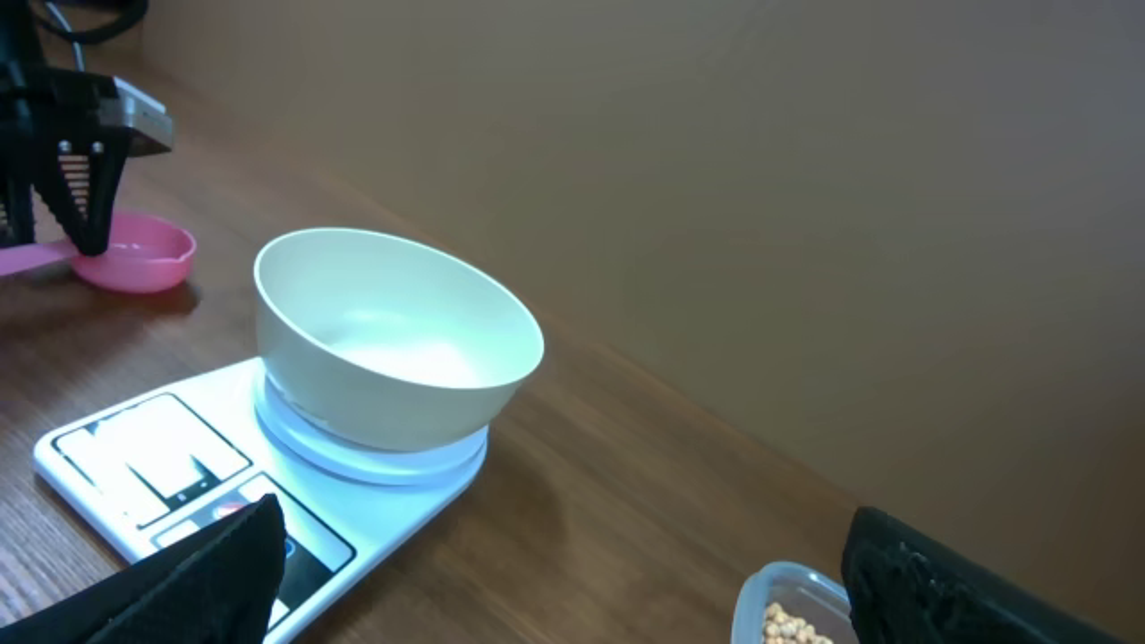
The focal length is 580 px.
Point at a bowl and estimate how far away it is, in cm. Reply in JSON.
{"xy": [403, 342], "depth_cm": 39.9}
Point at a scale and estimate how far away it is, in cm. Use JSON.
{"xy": [181, 455], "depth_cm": 27.9}
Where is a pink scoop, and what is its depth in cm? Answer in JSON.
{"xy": [145, 262], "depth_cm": 38.0}
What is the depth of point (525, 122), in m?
0.641
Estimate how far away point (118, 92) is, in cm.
35.4
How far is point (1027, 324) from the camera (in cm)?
49.6
